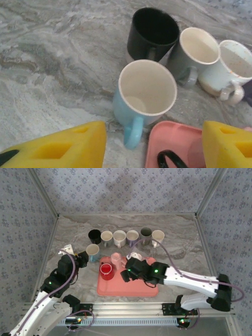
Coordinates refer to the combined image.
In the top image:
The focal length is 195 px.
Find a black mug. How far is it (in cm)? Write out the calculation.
Pixel: (152, 33)
Endpoints: (129, 34), (179, 39)
Size in pixels = √((179 − 129)² + (39 − 34)²) = 50 px
True size ≈ 8.6 cm
Distance from the camera = focal length × true size / size in pixels = 195 × 8.6 / 50 = 33.5 cm
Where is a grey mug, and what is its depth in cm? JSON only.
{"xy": [195, 50], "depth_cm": 37.8}
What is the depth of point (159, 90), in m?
0.304
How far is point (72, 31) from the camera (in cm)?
40.0
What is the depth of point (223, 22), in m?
0.597
